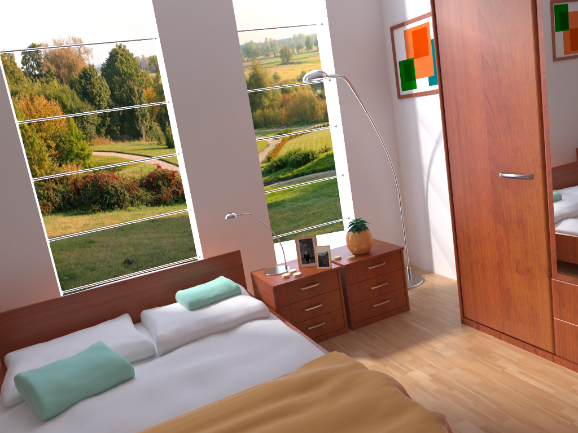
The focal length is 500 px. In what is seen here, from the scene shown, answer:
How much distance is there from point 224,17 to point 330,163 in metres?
2.60

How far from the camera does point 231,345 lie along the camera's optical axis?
95.9 inches

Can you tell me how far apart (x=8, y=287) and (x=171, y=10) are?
1.92 m

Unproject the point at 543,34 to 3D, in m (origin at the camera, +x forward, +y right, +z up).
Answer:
(2.06, 1.05, 0.75)

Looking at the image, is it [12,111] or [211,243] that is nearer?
[12,111]

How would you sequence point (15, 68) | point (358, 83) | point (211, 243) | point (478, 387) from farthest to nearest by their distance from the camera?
point (15, 68), point (358, 83), point (211, 243), point (478, 387)

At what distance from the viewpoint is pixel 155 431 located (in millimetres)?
1749

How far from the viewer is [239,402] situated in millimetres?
1841

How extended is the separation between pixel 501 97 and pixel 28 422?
2.48m

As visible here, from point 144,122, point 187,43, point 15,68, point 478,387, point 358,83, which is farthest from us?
point 144,122

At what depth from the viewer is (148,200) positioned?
5203mm

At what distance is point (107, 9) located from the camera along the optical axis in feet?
15.9

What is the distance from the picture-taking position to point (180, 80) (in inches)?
124

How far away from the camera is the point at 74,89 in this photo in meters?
4.80

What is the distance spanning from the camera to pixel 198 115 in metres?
3.23

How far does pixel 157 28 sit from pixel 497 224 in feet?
7.47

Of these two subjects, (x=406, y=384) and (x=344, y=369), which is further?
(x=406, y=384)

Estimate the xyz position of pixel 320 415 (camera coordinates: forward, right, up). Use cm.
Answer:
(168, 11, -67)

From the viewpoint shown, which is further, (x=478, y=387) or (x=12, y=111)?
(x=12, y=111)

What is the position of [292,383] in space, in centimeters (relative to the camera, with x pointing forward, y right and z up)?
(190, 1, -63)

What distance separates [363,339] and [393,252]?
57 cm

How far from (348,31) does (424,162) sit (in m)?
1.09

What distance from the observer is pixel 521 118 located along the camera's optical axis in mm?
2246
